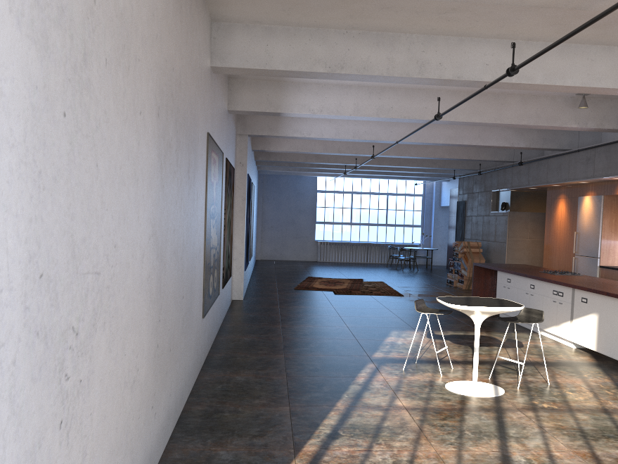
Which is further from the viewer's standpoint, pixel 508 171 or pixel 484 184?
pixel 484 184

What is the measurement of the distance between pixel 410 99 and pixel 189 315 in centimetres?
601

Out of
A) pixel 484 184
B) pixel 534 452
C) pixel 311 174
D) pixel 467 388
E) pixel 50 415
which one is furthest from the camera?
pixel 311 174

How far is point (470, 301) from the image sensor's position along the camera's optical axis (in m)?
6.58

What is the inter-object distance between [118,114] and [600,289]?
7197 mm

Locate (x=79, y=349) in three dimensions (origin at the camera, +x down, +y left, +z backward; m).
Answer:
(0.46, 0.91, -2.46)

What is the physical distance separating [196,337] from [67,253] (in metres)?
4.42

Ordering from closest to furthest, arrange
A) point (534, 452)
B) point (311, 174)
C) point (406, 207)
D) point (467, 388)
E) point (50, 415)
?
point (50, 415), point (534, 452), point (467, 388), point (311, 174), point (406, 207)

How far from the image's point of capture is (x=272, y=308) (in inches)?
475

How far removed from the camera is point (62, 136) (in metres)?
2.20

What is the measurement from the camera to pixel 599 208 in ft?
40.5

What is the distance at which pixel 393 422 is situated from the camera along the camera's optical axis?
5.43 m

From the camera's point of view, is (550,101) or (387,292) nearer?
(550,101)

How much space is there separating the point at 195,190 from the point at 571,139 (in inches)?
400

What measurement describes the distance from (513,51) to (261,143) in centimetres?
1016

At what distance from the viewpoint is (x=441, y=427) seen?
5.31 m

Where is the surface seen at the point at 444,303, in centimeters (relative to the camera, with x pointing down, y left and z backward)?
(75, -142, -645)

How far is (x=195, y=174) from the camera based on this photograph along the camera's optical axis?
6.05 metres

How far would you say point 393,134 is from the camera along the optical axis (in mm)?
13222

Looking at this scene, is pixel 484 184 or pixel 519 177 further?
pixel 484 184

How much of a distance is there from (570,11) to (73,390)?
20.0 ft

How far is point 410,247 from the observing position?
24.6 meters

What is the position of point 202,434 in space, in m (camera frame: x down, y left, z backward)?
(1.63, 0.86, -4.98)
